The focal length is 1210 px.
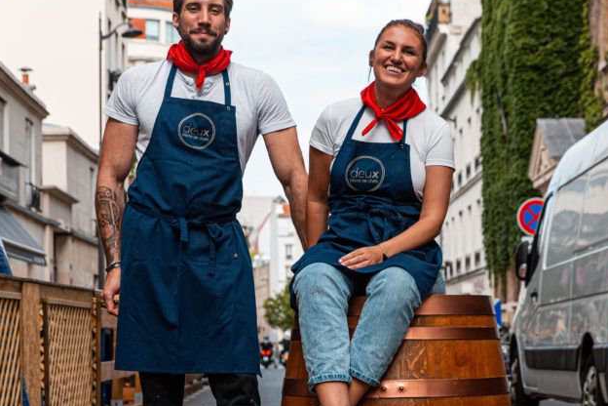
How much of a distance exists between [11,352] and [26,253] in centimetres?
1622

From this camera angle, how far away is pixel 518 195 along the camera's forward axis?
123ft

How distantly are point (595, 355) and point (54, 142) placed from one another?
29637 millimetres

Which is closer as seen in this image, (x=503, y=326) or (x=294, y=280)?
(x=294, y=280)

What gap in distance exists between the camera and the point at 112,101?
4576 millimetres

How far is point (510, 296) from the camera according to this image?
1591 inches

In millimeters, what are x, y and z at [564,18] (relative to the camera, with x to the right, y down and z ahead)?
(7776, -5507, 36130)

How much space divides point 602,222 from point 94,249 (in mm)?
32947

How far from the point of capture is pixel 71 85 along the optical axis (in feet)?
149

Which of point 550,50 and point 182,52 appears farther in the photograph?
point 550,50

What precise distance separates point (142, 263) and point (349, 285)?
0.81 metres

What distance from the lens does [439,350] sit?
4.12 metres

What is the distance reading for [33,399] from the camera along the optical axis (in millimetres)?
8061

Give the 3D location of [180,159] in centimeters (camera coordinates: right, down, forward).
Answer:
(-45, -16, 447)

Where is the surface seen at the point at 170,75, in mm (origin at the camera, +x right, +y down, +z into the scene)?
(-504, -478, 4579)

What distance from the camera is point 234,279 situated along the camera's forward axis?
14.8 ft

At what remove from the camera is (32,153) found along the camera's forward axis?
33161mm

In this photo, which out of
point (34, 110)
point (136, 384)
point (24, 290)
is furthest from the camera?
point (34, 110)

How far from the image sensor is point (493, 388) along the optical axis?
4.19m

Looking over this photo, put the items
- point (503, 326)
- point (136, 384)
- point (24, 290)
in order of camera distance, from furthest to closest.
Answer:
point (503, 326), point (136, 384), point (24, 290)

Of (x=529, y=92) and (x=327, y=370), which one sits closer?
(x=327, y=370)

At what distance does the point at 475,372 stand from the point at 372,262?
1.70 feet

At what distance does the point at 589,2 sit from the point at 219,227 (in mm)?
27640
